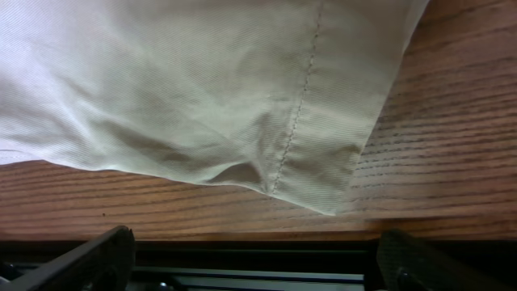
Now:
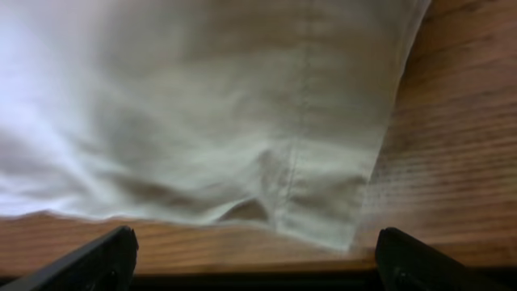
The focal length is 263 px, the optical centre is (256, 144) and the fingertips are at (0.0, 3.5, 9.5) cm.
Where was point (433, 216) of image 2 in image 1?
[438, 186]
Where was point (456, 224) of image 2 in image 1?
[459, 195]
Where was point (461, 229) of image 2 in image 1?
[464, 201]
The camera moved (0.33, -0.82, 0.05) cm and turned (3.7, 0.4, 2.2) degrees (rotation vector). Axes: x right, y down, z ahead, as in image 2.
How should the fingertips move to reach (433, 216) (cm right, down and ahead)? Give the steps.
Match in image 1: (438, 186)
Lens distortion: small
Corrected for the turn = (438, 186) rotated by (-3.7, -0.4, -2.2) degrees = (439, 196)
Shift in y = 196 - 216 = -20 px
Pixels from centre = 196 - 144 = 52 px
Depth = (focal length * move down - pixels from centre * move ahead) / shift = (263 * (-0.82) - 52 * 0.05) / (-20) = (-215.66 - 2.6) / (-20) = -218.26 / (-20) = 10.9 cm
Right of the camera = (x - centre x) * depth / focal length = (433 - 256) * 10.9 / 263 = 7.3 cm
Down from the camera = (y - centre y) * depth / focal length = (216 - 144) * 10.9 / 263 = 3.0 cm
Offset = (right, down, depth) - fingertips = (7.3, 3.0, 10.9) - (0.0, 3.5, 9.5) = (7.3, -0.5, 1.4) cm
Between the fingers? no
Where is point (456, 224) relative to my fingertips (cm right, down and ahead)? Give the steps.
Match in image 1: (459, 195)
Lens distortion: small
Corrected for the turn = (459, 195) rotated by (-3.7, -0.4, -2.2) degrees = (461, 205)
Shift in y = 205 - 224 = -19 px
Pixels from centre = 205 - 144 = 61 px
Depth = (focal length * move down - pixels from centre * move ahead) / shift = (263 * (-0.82) - 61 * 0.05) / (-19) = (-215.66 - 3.05) / (-19) = -218.71 / (-19) = 11.5 cm
Right of the camera ~ 8.9 cm
Down from the camera ~ 3.5 cm
Offset = (right, down, depth) - fingertips = (8.9, 3.5, 11.5) - (0.0, 3.5, 9.5) = (8.9, 0.0, 2.0) cm
Between the fingers? no
